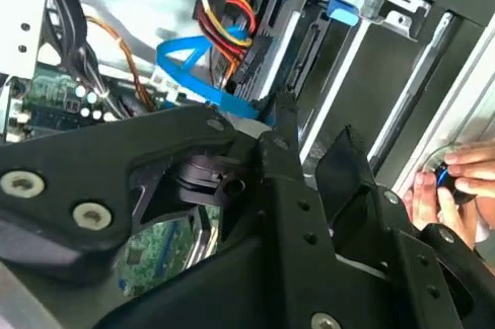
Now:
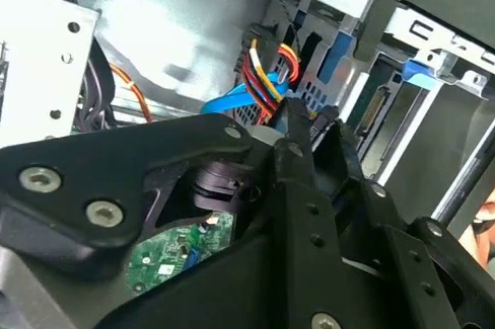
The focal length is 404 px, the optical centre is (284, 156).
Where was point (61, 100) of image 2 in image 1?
[28, 15]
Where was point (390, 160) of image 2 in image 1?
[327, 95]
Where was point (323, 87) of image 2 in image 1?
[270, 31]
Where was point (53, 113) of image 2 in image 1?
[23, 26]
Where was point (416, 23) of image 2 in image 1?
out of view
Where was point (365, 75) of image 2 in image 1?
[297, 13]
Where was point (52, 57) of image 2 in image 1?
out of view
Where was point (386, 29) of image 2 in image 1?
out of view
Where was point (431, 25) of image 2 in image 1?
out of view
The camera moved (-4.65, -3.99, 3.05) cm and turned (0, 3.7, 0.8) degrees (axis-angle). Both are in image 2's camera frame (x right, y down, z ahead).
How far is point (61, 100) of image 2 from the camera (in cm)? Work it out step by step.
Same point in image 1: (28, 15)
Lens distortion: small
Corrected for the turn = (28, 15) rotated by (0, -3.7, -0.8) degrees = (-12, 13)
Parallax in y = 13 − 100 = -87 px
Pixels from centre = 13 − 156 = -143 px
Depth = (focal length × move down − pixels from centre × move ahead) / parallax = (404 × (-3.99) − (-143) × 3.05) / (-87) = (-1611.96 − (-436.15)) / (-87) = -1175.81 / (-87) = 13.5 cm
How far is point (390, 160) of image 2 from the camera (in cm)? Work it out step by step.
Same point in image 1: (327, 95)
Lens distortion: small
Corrected for the turn = (327, 95) rotated by (0, -3.7, -0.8) degrees = (300, 95)
Parallax in x = 300 − 390 = -90 px
Pixels from centre = 300 − 284 = 16 px
Depth = (focal length × move right − pixels from centre × move ahead) / parallax = (404 × (-4.65) − 16 × 3.05) / (-90) = (-1878.6 − 48.8) / (-90) = -1927.4 / (-90) = 21.4 cm
